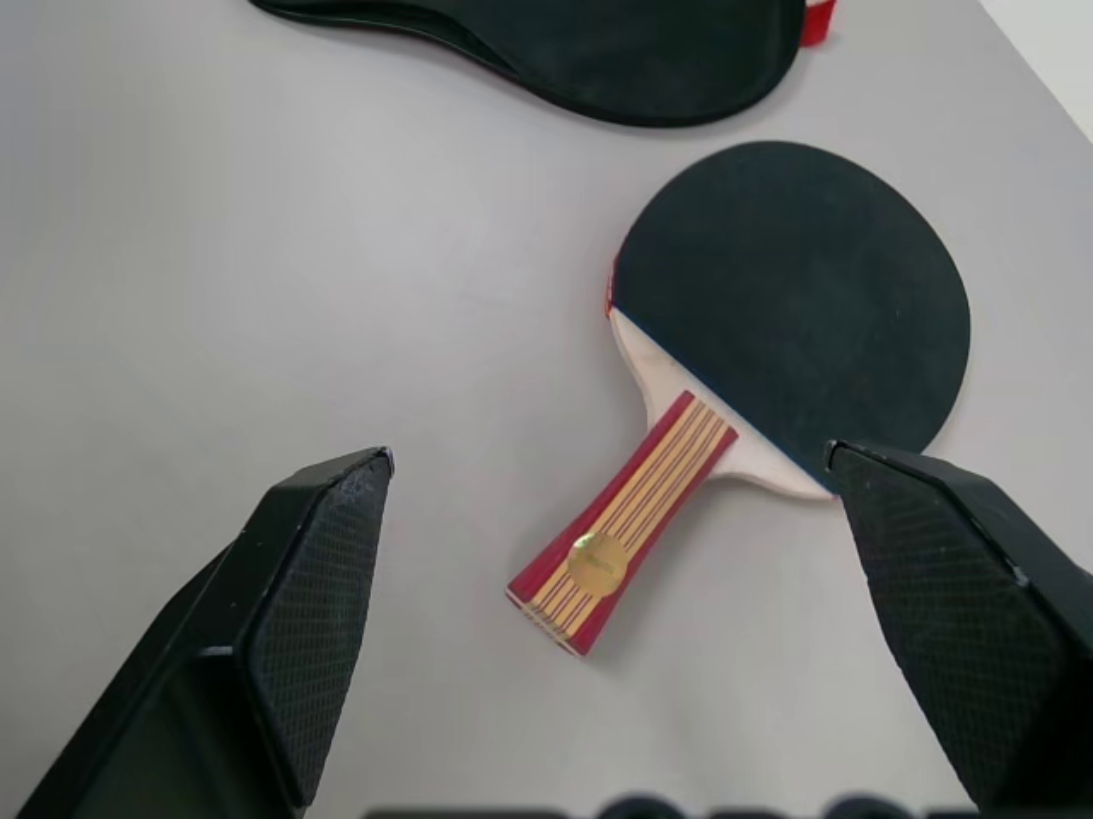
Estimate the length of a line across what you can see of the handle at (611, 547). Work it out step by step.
Actual size ≈ 10.0 cm
Opposite edges: (541, 627), (721, 422)
Size in the image = √((721 - 541)² + (627 - 422)²) = 273 px
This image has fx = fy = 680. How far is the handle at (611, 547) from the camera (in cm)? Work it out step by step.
Depth = focal length × actual size / size in the image = 680 × 10.0 / 273 = 24.9 cm
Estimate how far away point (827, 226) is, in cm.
30.0
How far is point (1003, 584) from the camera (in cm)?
6.6
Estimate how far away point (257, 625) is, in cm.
6.2
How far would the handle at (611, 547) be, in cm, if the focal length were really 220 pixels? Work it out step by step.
Depth = focal length × actual size / size in the image = 220 × 10.0 / 273 = 8.1 cm
